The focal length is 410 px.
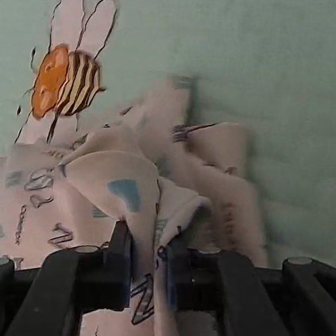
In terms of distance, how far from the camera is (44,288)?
3.12 inches

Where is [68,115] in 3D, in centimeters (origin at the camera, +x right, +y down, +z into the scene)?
(-7.5, -3.8, 30.2)

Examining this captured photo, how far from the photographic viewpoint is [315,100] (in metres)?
0.166

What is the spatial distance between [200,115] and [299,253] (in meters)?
0.089

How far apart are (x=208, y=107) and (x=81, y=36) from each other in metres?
0.163

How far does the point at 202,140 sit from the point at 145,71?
0.097 meters

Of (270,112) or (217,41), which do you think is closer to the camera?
(270,112)

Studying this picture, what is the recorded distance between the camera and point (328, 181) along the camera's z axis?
15.5cm

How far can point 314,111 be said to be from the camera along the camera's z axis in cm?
16.5

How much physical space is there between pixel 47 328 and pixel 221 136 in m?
0.121

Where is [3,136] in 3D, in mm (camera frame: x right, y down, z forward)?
(-161, -29, 383)

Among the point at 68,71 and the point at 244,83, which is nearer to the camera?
the point at 244,83

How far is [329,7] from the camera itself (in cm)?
16.8

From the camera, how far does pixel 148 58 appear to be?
25.2 centimetres

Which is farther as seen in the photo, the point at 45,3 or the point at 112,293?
the point at 45,3

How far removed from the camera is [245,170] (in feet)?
0.600

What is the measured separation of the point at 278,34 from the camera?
18.6 centimetres
